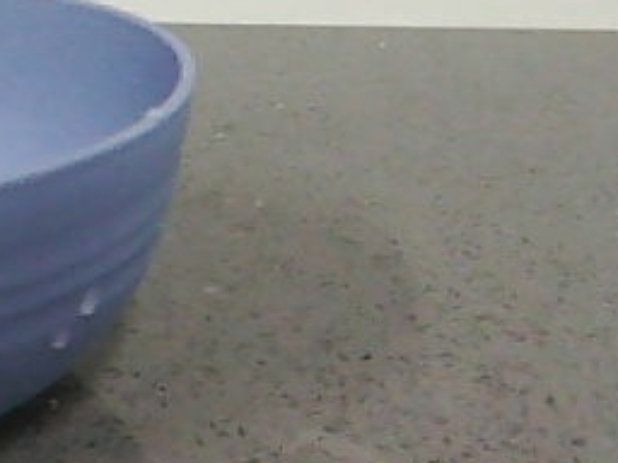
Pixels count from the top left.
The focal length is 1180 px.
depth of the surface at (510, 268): 13.3 in
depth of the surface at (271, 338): 11.5 in
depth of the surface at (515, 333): 11.9 in
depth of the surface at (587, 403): 10.8 in
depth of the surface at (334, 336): 11.7 in
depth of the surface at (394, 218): 14.4 in
